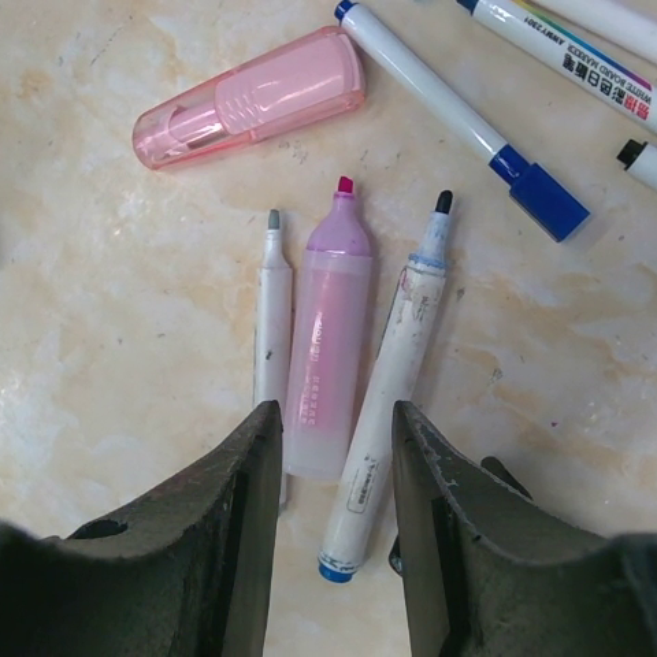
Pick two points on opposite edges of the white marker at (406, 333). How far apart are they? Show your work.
Real size ≈ 13.9 cm
Endpoints: (335, 581), (448, 190)
Size in the image = √((448 - 335)² + (581 - 190)²) = 407 px
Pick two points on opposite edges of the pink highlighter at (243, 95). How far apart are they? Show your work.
Real size ≈ 2.5 cm
Endpoints: (234, 68), (258, 139)
Size in the image = √((258 - 234)² + (139 - 68)²) = 75 px
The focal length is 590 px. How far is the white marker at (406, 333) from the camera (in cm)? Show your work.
Depth = focal length · real size / size in the image = 590 · 13.9 / 407 = 20.1 cm
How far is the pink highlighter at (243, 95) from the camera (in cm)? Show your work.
Depth = focal length · real size / size in the image = 590 · 2.5 / 75 = 19.7 cm
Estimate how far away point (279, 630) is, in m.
0.230
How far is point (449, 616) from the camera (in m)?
0.069
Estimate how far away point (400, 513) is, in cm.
12.3
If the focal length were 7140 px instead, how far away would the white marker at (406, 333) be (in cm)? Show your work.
Depth = focal length · real size / size in the image = 7140 · 13.9 / 407 = 243.8 cm
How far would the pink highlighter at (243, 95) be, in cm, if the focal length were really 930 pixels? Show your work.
Depth = focal length · real size / size in the image = 930 · 2.5 / 75 = 31.0 cm
